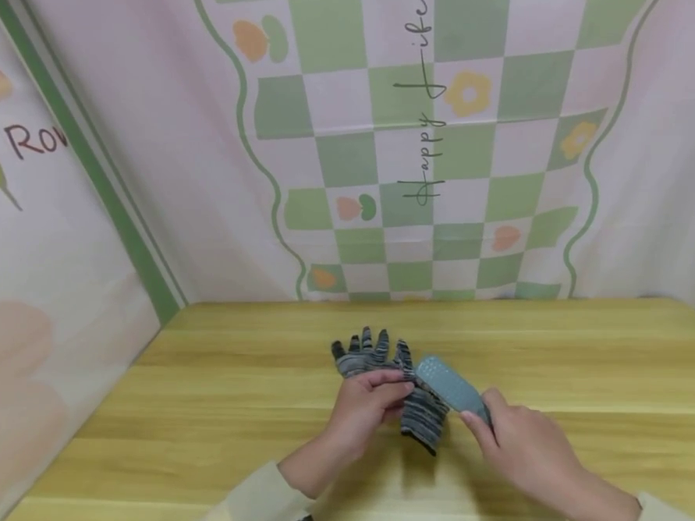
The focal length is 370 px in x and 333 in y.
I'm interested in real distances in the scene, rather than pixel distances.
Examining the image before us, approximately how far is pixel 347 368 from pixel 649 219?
0.557 m

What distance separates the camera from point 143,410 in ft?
1.948

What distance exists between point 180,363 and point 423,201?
514mm

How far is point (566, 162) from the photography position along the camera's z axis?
0.529 meters

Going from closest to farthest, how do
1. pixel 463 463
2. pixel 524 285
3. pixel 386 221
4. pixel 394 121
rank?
pixel 463 463 < pixel 394 121 < pixel 386 221 < pixel 524 285

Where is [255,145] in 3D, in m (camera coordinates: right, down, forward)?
(-0.133, -0.188, 0.563)

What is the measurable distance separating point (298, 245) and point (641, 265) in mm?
618

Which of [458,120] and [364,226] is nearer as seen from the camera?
[458,120]

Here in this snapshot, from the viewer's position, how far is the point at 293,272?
739 mm

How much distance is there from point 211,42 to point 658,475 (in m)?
0.791

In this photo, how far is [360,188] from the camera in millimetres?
587

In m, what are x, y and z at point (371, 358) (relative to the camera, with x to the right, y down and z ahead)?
(0.040, 0.180, 0.614)

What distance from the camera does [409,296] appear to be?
29.55 inches

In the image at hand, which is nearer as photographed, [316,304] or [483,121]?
[483,121]

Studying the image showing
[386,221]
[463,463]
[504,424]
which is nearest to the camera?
[504,424]

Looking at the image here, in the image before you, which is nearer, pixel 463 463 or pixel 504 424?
pixel 504 424

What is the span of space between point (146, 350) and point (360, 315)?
0.392 meters

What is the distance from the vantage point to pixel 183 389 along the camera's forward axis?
62.5 centimetres

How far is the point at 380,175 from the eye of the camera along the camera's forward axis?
0.570 metres

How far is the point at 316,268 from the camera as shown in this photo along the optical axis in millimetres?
729

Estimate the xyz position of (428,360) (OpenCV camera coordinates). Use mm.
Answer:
(97, 133, 436)

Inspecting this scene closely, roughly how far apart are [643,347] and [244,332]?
27.48 inches

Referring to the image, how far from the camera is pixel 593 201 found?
0.576 meters
